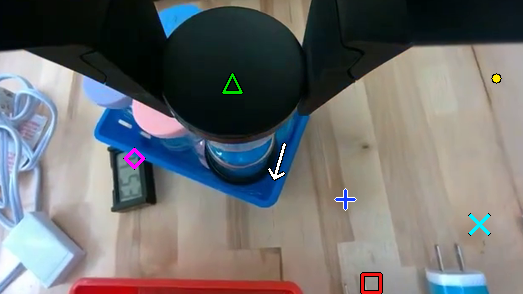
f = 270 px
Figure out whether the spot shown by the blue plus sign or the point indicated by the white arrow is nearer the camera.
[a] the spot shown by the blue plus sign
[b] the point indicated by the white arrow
[b] the point indicated by the white arrow
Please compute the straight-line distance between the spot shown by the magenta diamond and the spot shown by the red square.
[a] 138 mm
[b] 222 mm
[b] 222 mm
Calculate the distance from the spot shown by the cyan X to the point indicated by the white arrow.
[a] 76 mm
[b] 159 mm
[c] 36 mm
[b] 159 mm
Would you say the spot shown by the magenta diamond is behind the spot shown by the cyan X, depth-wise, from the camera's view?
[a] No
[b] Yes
[b] Yes
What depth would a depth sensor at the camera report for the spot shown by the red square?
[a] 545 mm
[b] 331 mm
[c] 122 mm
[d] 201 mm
[d] 201 mm
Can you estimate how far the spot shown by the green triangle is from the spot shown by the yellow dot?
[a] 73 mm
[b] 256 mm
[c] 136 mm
[b] 256 mm
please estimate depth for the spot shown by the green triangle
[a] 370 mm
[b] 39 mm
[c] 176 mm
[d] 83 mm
[d] 83 mm
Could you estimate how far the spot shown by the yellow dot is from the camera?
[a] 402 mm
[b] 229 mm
[b] 229 mm
